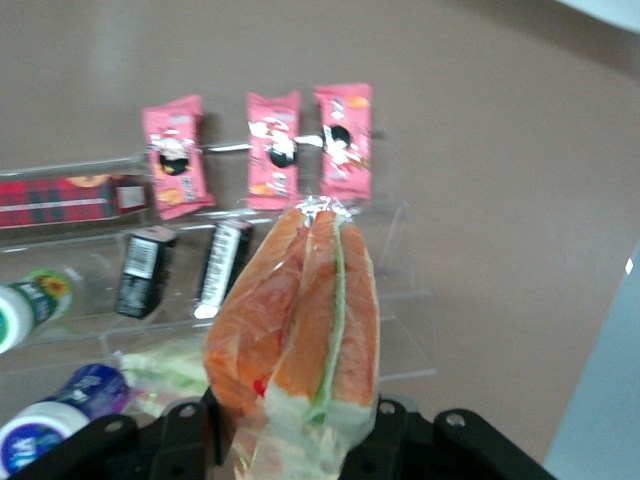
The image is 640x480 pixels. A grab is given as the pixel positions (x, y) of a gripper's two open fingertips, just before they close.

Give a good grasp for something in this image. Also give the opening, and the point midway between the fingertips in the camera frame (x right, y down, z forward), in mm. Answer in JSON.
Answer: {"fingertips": [[146, 145], [219, 170]], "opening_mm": 83, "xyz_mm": [-155, -91, 422]}

